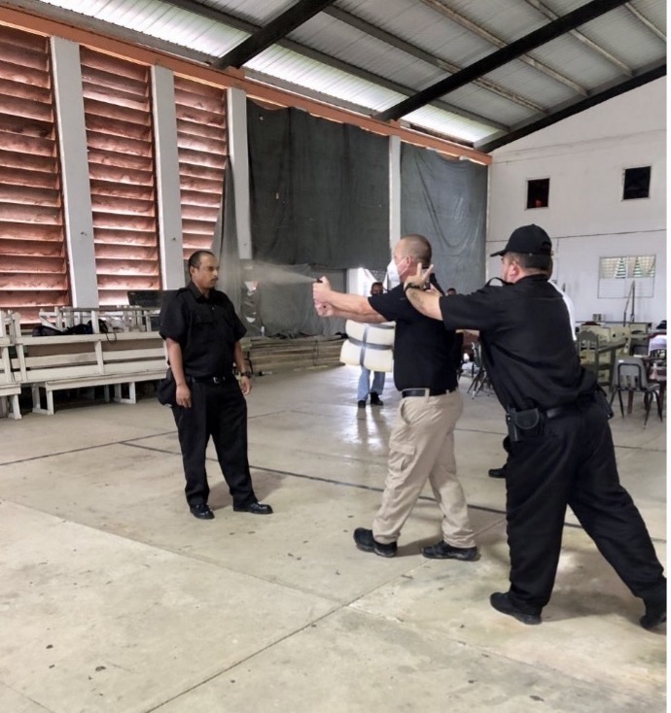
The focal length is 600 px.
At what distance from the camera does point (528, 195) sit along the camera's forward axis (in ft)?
57.9

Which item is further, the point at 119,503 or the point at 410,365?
the point at 119,503

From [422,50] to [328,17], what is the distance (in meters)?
2.65

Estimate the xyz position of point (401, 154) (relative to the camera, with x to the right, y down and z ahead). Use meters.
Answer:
(1.65, -5.08, 15.23)

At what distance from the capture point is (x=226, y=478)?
3.82 metres

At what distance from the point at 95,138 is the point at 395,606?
9.13 m

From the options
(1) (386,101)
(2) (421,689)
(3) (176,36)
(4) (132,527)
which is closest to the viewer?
(2) (421,689)

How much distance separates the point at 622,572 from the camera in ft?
7.72

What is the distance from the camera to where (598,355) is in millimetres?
7836

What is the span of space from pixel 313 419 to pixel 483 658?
4.84 m

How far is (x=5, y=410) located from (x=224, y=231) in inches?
210

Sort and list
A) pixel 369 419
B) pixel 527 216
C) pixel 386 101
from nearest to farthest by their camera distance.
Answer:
pixel 369 419 → pixel 386 101 → pixel 527 216

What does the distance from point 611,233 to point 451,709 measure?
647 inches

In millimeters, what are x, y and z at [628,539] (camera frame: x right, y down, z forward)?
(1126, 704, 2322)

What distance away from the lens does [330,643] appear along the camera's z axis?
2.29m

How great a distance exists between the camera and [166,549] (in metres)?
3.22

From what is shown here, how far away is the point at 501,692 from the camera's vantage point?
198cm

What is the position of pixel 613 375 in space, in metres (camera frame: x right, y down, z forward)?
(3.15, 0.22, 6.87)

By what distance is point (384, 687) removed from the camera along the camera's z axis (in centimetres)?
202

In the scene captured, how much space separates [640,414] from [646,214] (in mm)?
10641

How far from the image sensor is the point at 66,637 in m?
2.37

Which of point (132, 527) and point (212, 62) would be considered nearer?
point (132, 527)

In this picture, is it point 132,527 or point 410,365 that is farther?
point 132,527
